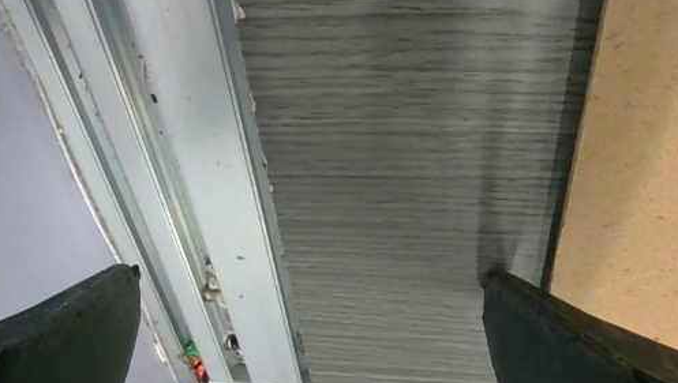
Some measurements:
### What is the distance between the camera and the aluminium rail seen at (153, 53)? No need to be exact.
That's 14 cm.

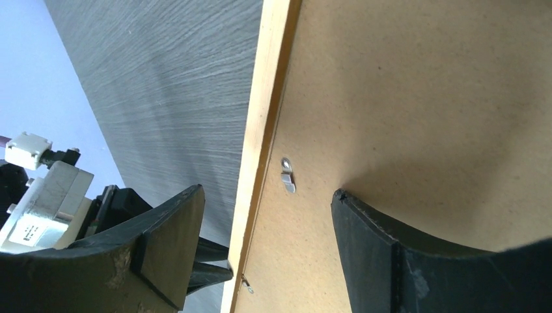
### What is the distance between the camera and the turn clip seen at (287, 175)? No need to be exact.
That's 17 cm.

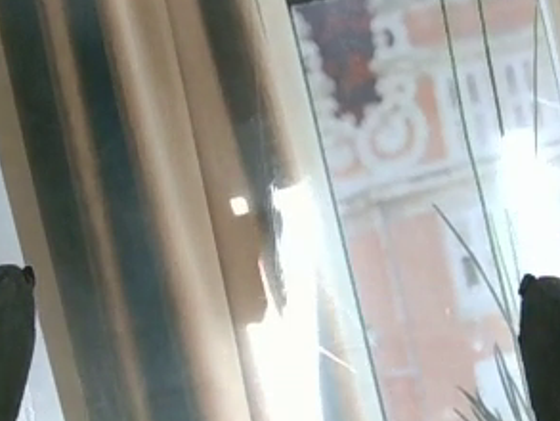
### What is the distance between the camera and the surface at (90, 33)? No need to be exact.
That's 29 cm.

